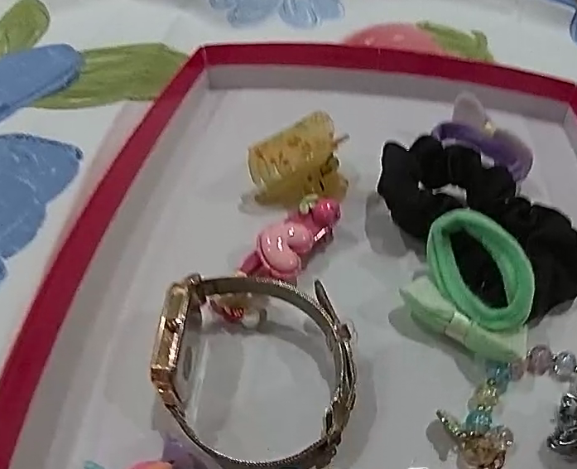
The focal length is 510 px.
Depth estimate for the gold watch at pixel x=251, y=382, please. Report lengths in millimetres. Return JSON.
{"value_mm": 149}

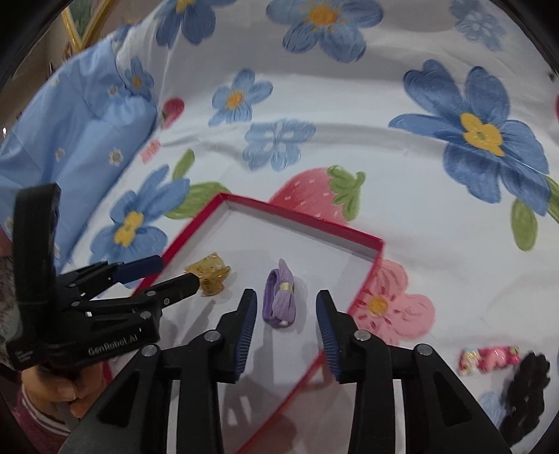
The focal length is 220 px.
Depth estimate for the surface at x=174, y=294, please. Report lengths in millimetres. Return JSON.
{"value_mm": 142}

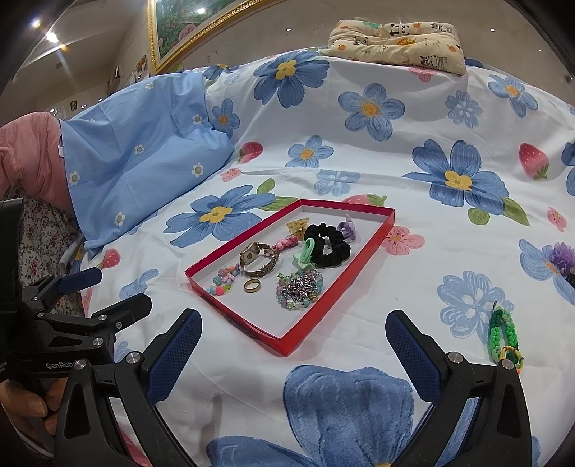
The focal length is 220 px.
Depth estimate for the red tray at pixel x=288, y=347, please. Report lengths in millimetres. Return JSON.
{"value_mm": 184}

